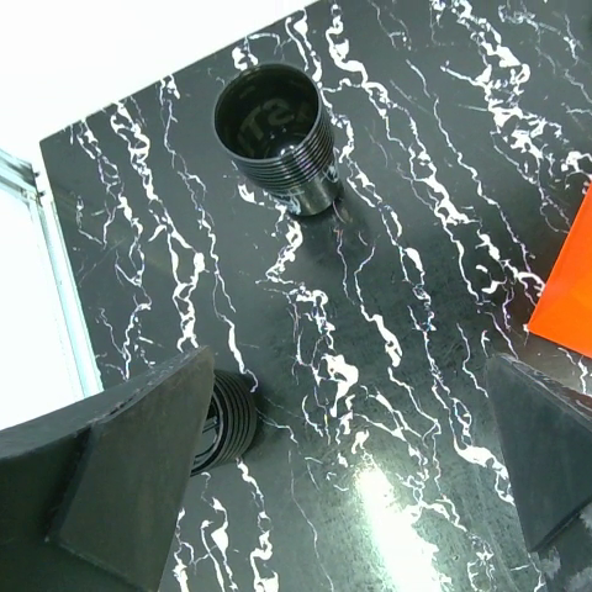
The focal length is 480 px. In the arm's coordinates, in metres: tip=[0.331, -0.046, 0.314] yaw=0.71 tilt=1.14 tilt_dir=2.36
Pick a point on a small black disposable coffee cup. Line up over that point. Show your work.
Small black disposable coffee cup: pixel (274, 130)
Spot straight below the gripper: (407, 407)
Offset right in the picture ≈ -0.114 m
Offset up in the picture ≈ 0.247 m
Picture right, in the arm's axes = (cos(yaw), sin(yaw)) = (cos(0.71), sin(0.71)) = (0.758, 0.652)
Picture up, in the arm's axes = (-sin(yaw), cos(yaw)) = (-0.652, 0.758)
Move = offset right * picture right + offset up * picture up = -0.114 * (0.758, 0.652) + 0.247 * (-0.652, 0.758) = (-0.247, 0.113) m
Target = tip + move = (0.331, -0.046) + (-0.247, 0.113) = (0.084, 0.067) m
Distance to move = sqrt((-0.247)^2 + 0.113^2) = 0.272 m
Lined up before moving (within 0.02 m)? 0.272 >= 0.02, so no
